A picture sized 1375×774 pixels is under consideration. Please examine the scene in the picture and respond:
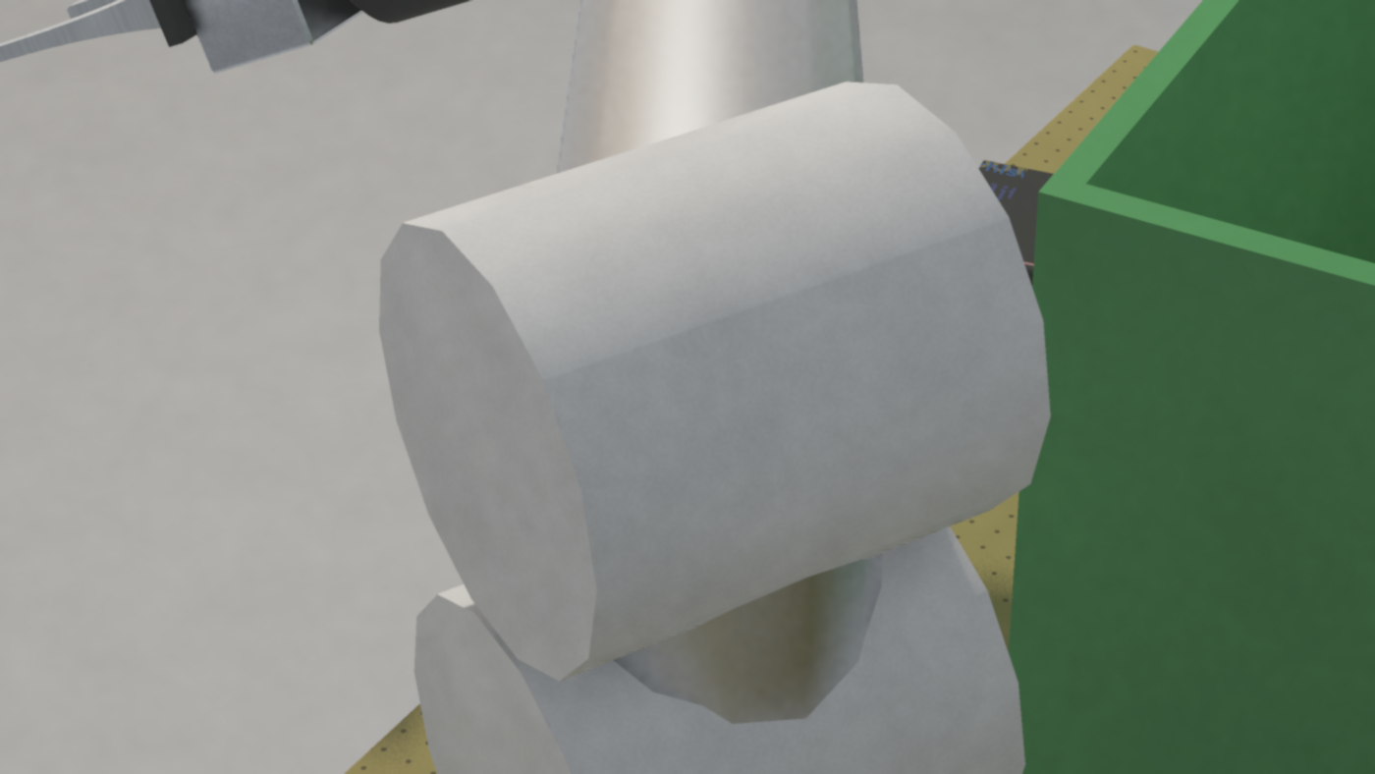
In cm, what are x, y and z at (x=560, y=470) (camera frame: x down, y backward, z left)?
(1.4, -48.2, 2.2)

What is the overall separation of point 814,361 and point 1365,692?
25.4 cm

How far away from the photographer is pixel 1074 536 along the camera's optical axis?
2.331 ft

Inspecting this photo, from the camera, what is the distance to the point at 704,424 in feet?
1.596

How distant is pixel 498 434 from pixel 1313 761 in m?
0.293

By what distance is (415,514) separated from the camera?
7.020ft

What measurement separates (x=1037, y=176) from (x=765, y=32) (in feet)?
1.428

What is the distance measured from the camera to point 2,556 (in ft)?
6.919

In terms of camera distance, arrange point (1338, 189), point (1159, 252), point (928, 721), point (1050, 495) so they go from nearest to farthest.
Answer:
point (928, 721) < point (1159, 252) < point (1050, 495) < point (1338, 189)

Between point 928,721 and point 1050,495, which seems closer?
point 928,721

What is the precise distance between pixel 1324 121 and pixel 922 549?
1.088 ft

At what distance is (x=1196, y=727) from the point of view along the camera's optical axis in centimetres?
72.5

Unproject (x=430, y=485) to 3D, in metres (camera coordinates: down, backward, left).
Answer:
(0.019, -0.549, 0.050)

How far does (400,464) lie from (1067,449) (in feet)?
5.006

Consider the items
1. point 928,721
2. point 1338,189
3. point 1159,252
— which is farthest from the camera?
point 1338,189

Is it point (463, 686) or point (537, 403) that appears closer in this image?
point (537, 403)

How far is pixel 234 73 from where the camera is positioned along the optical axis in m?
2.670

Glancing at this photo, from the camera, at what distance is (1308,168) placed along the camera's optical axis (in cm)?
84.5

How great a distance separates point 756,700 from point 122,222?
2002mm

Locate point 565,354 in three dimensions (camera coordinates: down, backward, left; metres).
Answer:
(-0.006, -0.479, 0.021)

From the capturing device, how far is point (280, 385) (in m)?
2.273

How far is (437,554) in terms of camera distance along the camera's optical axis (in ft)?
6.895

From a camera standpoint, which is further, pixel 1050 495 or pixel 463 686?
pixel 1050 495
